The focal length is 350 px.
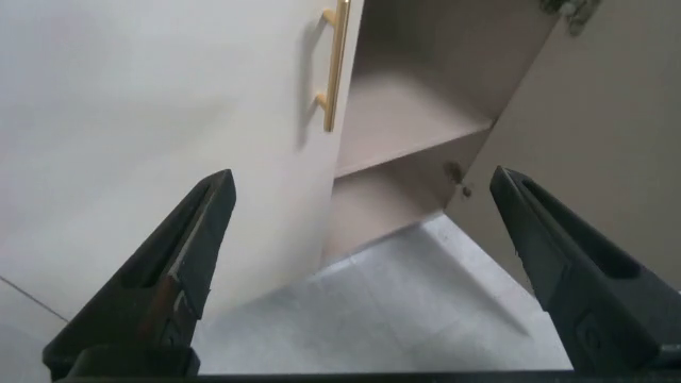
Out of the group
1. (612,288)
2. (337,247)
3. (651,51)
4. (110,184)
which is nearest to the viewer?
(612,288)

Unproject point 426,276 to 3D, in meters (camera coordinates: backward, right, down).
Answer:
(-0.858, 0.212, 0.201)

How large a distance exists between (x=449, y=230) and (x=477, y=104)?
14.54 inches

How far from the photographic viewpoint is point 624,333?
6.8cm

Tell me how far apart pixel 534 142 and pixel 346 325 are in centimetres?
53.6

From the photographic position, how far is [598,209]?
58.5 cm

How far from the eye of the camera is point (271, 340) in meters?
0.722

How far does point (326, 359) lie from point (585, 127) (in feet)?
2.113

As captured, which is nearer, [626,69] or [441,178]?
[626,69]

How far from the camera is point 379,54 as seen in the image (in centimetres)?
78.1

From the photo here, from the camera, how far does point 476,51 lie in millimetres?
695

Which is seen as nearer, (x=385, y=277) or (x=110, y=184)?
(x=110, y=184)

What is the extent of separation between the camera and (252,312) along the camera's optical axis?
2.446ft

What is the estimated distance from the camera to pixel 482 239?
2.744 ft

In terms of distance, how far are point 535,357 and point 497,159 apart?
482 millimetres

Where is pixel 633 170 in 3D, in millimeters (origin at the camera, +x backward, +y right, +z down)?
(-522, 447, -37)

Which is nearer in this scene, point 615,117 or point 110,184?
point 110,184

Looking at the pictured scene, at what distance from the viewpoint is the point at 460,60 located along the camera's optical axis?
73.3 cm

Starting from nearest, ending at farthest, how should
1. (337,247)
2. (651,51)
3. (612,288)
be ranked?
(612,288) → (651,51) → (337,247)

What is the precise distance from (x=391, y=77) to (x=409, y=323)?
54.7cm

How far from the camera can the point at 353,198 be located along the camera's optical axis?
0.824 metres

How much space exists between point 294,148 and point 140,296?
0.346m

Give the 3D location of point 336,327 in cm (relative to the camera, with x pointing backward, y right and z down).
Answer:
(-76.3, -0.9, 29.3)
